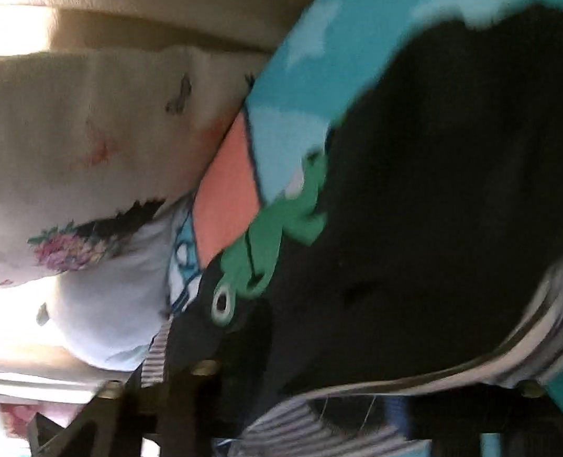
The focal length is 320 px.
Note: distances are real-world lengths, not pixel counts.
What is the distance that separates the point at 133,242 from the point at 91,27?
0.25 metres

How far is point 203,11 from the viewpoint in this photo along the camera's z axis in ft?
0.62

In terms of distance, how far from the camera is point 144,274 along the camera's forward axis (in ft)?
1.20

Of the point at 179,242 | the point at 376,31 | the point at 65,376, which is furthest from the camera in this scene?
the point at 65,376

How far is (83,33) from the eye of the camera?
149mm

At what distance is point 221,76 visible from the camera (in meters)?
0.22

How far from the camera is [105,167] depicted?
20.6 centimetres

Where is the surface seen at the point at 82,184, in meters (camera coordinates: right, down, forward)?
(-0.148, -0.031, 0.203)

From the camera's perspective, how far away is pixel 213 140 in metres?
0.26

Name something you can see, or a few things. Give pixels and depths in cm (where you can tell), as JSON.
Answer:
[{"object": "floral pillow", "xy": [61, 155], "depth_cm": 17.7}, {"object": "pants", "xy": [470, 186]}]

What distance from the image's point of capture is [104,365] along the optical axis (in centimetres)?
46.3

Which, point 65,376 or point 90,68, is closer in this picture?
point 90,68

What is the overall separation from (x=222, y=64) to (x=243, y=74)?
2.0 cm

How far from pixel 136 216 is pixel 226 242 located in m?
0.10

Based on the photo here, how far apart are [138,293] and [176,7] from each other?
32.3 centimetres

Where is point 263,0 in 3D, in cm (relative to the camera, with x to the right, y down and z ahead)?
(-1.8, -16.9, 19.7)

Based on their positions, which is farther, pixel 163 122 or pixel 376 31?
pixel 163 122

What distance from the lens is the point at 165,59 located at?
0.19m
